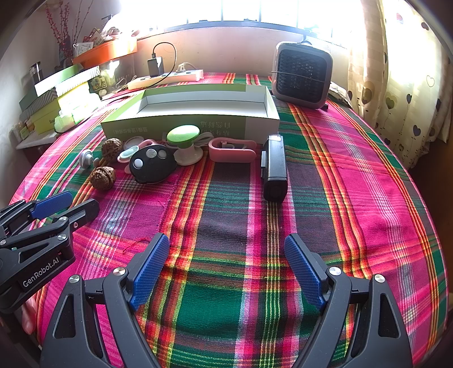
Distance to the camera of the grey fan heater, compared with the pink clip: farther.
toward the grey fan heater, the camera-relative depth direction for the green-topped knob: farther
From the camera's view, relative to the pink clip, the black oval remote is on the left.
